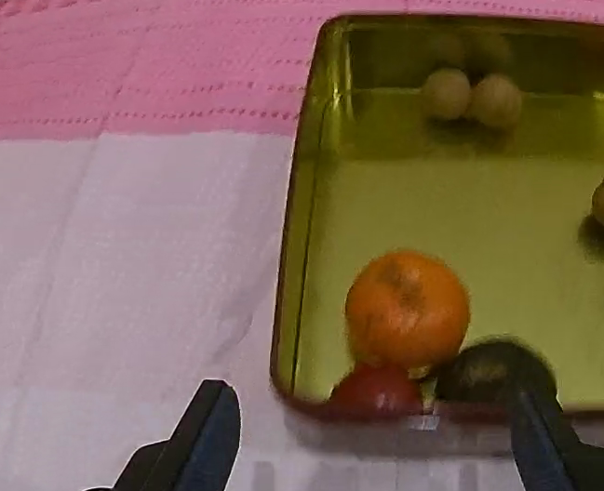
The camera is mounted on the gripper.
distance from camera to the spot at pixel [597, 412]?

13 cm

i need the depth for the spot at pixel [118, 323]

22 cm

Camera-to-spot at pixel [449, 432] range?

16 cm

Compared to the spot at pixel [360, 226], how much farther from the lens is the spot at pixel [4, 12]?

15 cm

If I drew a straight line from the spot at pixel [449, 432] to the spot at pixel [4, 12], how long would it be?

43 cm

